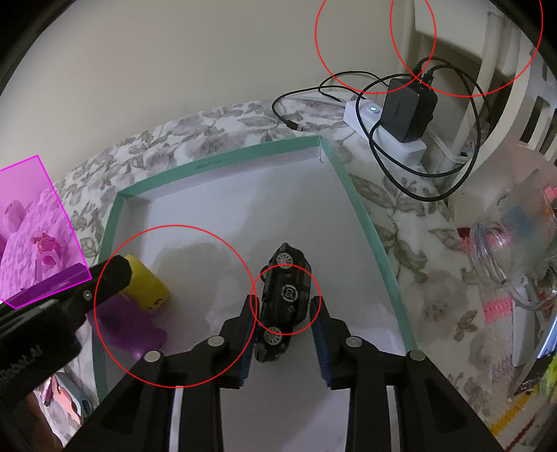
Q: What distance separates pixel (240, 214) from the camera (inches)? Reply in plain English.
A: Approximately 7.2in.
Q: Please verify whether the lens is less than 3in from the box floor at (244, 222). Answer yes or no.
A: no
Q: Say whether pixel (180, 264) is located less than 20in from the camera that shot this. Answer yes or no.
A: yes
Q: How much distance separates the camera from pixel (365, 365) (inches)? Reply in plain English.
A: Roughly 2.5in from the viewpoint.
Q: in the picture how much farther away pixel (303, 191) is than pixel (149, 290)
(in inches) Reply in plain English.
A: by 2.7in
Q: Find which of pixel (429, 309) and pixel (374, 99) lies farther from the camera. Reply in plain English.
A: The more distant is pixel (374, 99).
